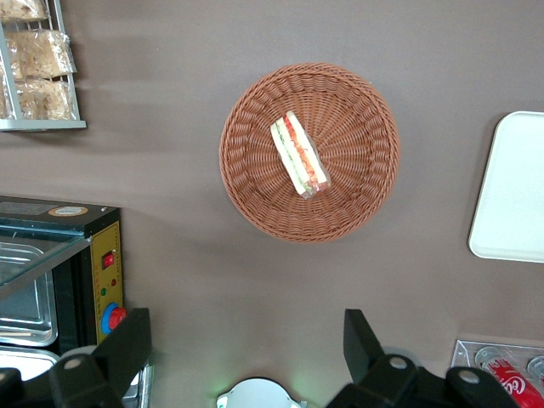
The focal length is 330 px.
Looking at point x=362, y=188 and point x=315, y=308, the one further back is point x=315, y=308.
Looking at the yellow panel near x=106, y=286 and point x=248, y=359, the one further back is point x=248, y=359.
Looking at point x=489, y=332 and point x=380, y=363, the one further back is point x=489, y=332.
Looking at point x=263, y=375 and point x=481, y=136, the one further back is point x=263, y=375.
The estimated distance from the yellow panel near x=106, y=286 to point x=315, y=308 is four hundred three millimetres.
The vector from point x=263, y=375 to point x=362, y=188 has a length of four hundred sixty-five millimetres.
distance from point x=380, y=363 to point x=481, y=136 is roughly five hundred ninety-three millimetres
